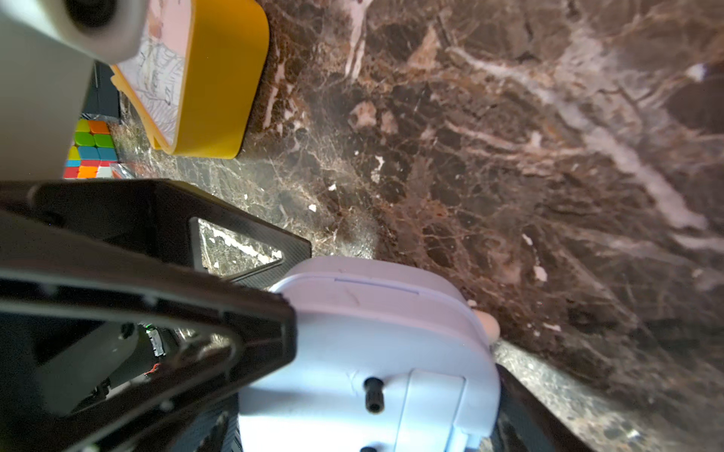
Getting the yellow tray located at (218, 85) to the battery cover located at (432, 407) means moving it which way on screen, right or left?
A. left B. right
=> B.
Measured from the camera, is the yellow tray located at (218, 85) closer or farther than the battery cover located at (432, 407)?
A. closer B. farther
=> B.
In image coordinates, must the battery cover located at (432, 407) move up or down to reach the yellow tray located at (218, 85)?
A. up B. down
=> A.
